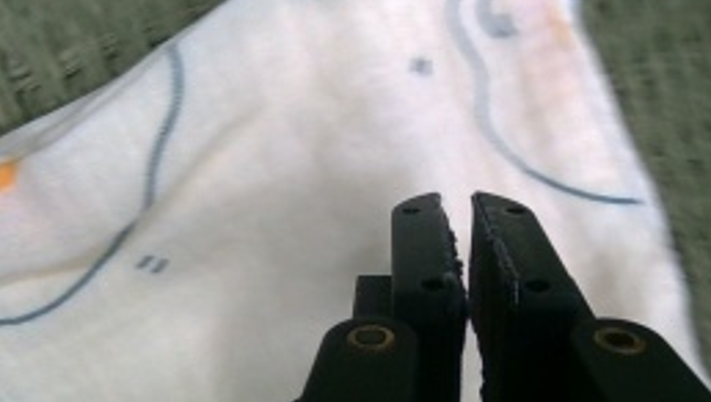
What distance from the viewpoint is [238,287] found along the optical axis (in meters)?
0.13

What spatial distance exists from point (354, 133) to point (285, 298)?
0.128 ft

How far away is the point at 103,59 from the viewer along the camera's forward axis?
14.2 centimetres

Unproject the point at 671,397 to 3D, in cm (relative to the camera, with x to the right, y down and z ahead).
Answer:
(3.2, 2.0, 5.8)

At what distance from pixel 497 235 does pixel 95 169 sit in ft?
0.26

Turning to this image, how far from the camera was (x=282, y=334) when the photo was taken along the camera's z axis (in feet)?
0.44

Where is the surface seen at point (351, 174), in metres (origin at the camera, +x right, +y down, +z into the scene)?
(-0.001, -0.006, 0.130)

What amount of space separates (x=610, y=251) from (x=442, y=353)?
0.07 m

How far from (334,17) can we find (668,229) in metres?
0.10

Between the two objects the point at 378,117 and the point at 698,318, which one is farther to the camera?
the point at 698,318

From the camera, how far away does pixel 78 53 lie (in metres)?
0.14

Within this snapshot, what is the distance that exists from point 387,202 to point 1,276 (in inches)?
3.07

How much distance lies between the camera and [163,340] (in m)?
0.13

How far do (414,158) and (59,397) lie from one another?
0.09 meters

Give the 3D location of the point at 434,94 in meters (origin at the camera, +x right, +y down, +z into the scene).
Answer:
(0.017, -0.023, 0.130)

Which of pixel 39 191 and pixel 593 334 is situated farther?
pixel 39 191

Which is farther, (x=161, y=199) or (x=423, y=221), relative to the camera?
(x=161, y=199)

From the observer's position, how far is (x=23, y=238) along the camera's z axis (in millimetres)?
121

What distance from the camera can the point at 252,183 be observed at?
0.13 metres

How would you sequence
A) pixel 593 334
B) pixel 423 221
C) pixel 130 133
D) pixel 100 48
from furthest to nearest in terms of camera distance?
pixel 100 48 → pixel 130 133 → pixel 423 221 → pixel 593 334

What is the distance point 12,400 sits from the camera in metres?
0.13

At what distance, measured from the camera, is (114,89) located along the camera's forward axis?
0.12 meters

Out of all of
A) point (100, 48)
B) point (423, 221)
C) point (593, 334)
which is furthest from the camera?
point (100, 48)
